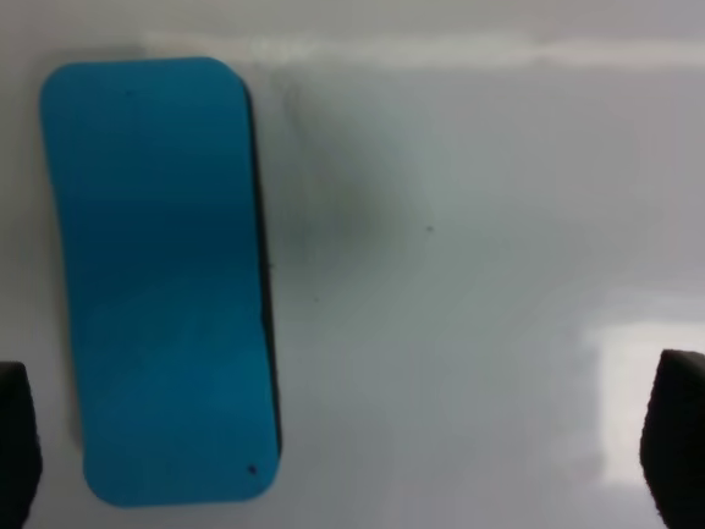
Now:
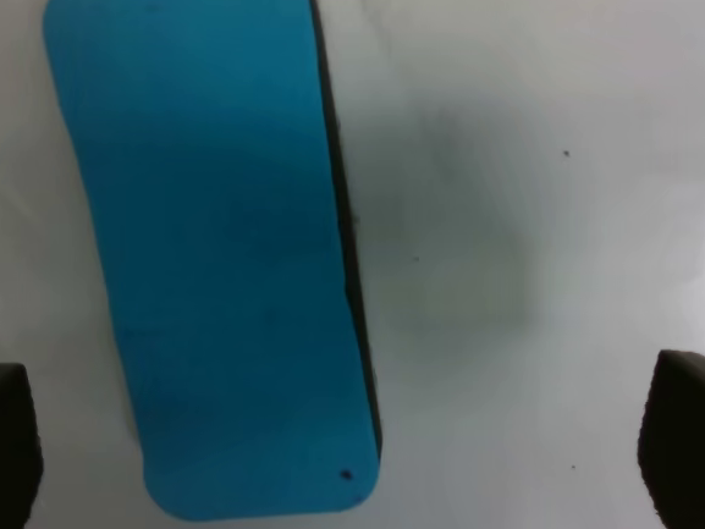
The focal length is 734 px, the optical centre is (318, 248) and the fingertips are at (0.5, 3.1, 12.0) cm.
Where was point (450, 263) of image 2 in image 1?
[343, 305]
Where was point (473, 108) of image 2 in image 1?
[365, 189]
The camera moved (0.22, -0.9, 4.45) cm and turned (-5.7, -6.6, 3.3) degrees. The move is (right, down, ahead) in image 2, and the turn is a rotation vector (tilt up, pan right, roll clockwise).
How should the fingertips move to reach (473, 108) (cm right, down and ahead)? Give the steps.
Same point in image 1: (365, 189)
Lens distortion: small
Without the rotation = (365, 189) rotated by (5.7, 6.6, -3.3) degrees = (446, 108)
Parallax in x = 446 − 473 = -27 px
Pixels from centre = 446 − 318 = 128 px
Depth = (focal length × move right − pixels from centre × move ahead) / parallax = (734 × 0.22 − 128 × 4.45) / (-27) = (161.48 − 569.6) / (-27) = -408.12 / (-27) = 15.1 cm
Right of the camera = (x − centre x) × depth / focal length = (473 − 318) × 15.1 / 734 = 3.2 cm
Down from the camera = (y − centre y) × depth / focal length = (108 − 248) × 15.1 / 734 = -2.9 cm
From the fingertips = (right, down, depth) − fingertips = (3.2, -2.9, 15.1) − (0.5, 3.1, 12.0) = (2.7, -6.0, 3.1) cm
Would closing now pinch that exact spot? no
